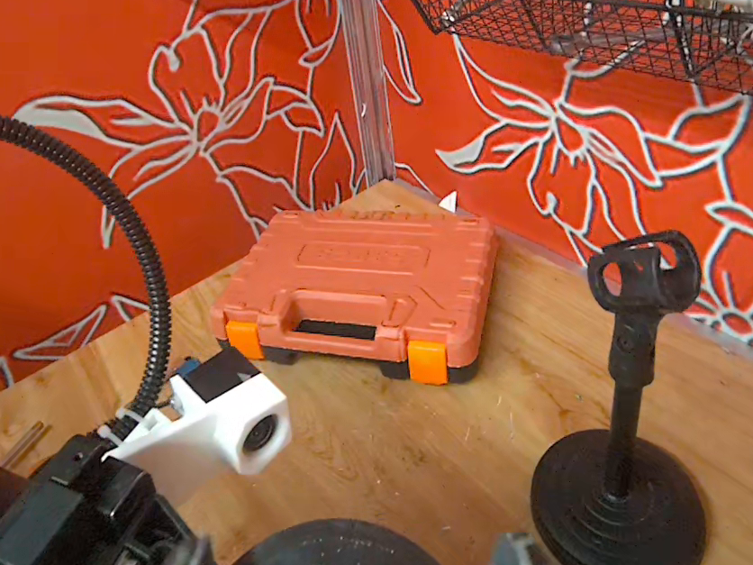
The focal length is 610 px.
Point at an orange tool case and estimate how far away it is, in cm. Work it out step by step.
Location: (371, 287)
Edges: (236, 272), (486, 305)
Size in pixels = √((486 - 236)² + (305 - 272)²) = 252 px
True size ≈ 26.6 cm
Depth = focal length · true size / size in pixels = 610 · 26.6 / 252 = 64.4 cm
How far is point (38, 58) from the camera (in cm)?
62.0
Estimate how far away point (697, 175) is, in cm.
54.3
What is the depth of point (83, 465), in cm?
20.9
